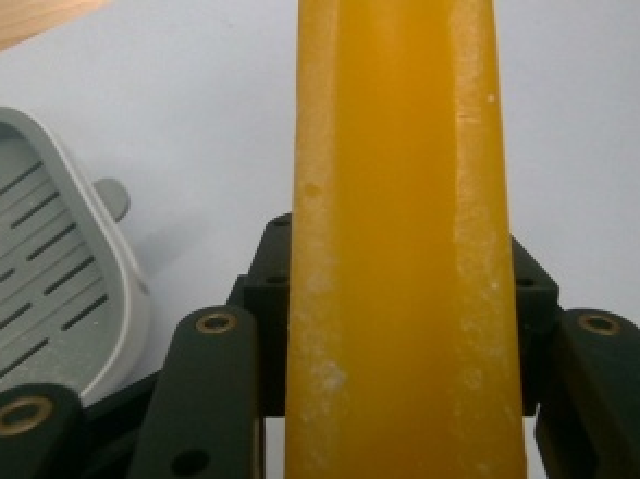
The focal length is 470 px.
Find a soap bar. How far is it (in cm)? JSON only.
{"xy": [405, 425], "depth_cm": 6.8}
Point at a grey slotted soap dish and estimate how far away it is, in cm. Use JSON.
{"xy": [18, 301], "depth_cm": 17.8}
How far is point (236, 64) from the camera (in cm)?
26.2
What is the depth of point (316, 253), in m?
0.075
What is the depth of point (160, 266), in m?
0.220
